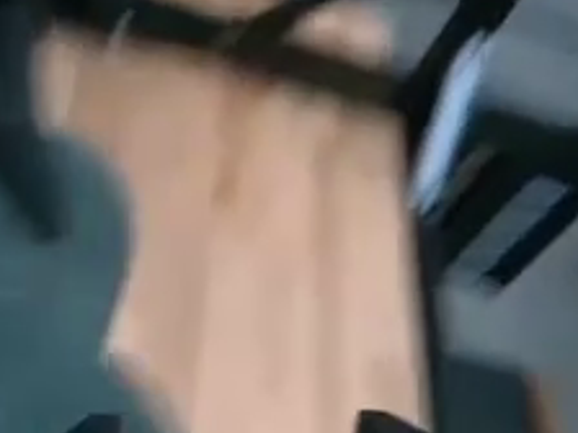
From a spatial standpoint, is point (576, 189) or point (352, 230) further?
point (576, 189)

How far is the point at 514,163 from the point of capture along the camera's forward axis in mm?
935

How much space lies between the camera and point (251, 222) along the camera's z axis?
0.73 metres

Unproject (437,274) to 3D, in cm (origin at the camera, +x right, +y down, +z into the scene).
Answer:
(12.8, 5.3, 76.9)

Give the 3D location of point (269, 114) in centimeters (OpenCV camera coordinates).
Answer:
(-2.3, -9.7, 83.5)

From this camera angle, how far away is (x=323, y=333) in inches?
26.71

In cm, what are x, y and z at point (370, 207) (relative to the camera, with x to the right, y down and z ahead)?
(7.1, -0.6, 80.3)

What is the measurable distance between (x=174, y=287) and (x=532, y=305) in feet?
5.03

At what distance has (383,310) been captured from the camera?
0.72 metres

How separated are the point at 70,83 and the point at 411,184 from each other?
0.34 metres

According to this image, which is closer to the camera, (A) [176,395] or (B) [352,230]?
(A) [176,395]

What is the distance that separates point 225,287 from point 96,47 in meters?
0.29

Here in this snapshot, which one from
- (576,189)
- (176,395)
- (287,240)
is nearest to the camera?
(176,395)

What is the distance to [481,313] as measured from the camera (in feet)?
6.39

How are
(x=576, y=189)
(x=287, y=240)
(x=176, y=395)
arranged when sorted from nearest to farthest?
1. (x=176, y=395)
2. (x=287, y=240)
3. (x=576, y=189)

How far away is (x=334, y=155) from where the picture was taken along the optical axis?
83.0cm

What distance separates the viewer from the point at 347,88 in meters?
0.90

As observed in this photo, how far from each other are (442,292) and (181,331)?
0.828 ft

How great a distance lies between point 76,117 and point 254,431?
32.2 centimetres

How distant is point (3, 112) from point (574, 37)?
2971mm

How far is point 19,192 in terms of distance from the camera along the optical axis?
236mm

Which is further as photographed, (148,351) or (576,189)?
(576,189)

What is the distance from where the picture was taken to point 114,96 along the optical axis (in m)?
0.77
